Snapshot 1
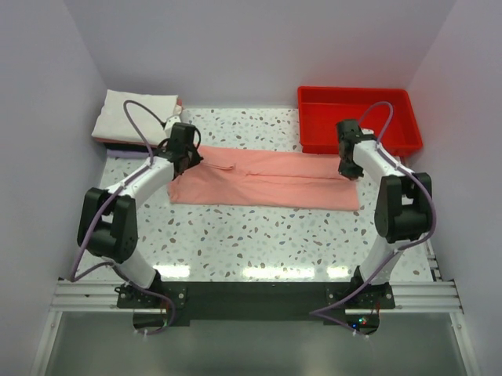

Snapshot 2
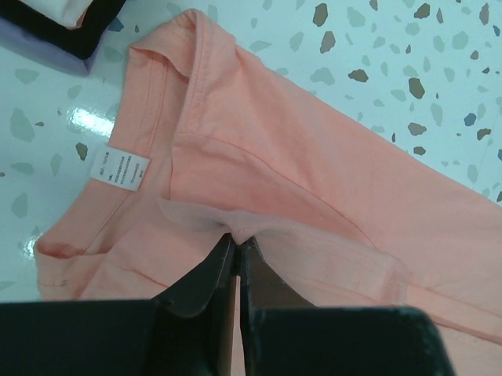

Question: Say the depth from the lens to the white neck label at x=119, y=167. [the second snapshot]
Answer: 21.6 cm

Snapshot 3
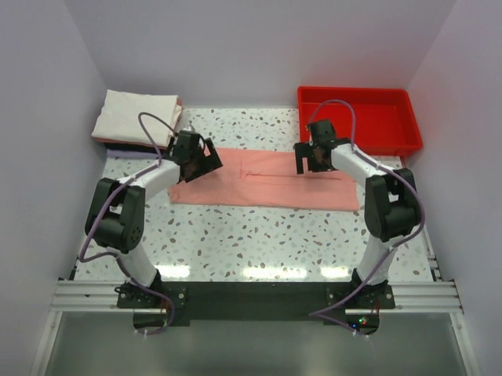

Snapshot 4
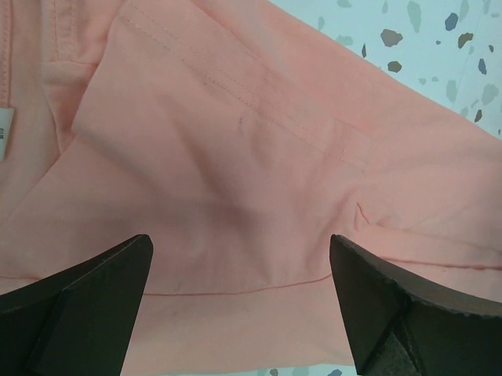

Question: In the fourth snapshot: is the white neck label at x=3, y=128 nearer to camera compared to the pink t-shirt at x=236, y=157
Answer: Yes

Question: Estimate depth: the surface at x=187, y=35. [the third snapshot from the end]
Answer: 21.4 cm

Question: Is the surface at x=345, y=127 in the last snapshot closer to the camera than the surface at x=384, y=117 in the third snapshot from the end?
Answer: Yes

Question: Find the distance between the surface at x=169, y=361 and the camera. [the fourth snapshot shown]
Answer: 20.3 cm

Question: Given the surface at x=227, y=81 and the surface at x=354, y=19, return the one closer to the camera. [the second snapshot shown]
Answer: The surface at x=227, y=81

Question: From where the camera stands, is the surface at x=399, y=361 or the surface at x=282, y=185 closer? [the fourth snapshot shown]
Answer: The surface at x=399, y=361

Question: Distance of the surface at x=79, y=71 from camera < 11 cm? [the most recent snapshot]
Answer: No

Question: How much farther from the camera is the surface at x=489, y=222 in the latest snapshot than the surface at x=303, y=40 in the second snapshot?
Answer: 6.8 cm

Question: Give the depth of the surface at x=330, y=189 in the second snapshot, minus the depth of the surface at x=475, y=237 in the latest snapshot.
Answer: -5.0 cm

